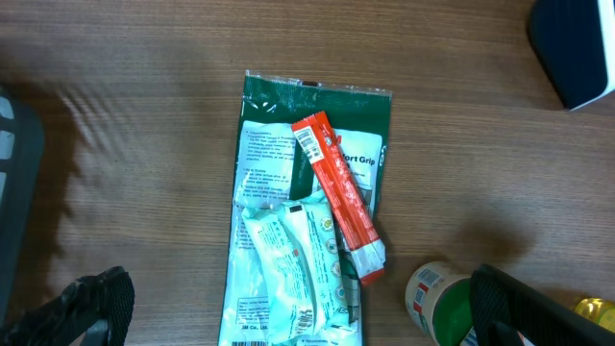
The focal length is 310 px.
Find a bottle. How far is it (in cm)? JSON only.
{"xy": [594, 308], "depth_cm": 30.8}
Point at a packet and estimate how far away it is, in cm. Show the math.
Position in the image: (291, 232)
Endpoints: (263, 274), (338, 258)
Size in pixels = sqrt((338 - 263)**2 + (274 - 258)**2) = 77 px
True size ~ 6.3 cm
Depth = focal length * true size / size in pixels = 310 * 6.3 / 77 = 25.4 cm
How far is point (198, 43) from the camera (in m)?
0.296
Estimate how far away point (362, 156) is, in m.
0.286
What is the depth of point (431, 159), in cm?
30.8
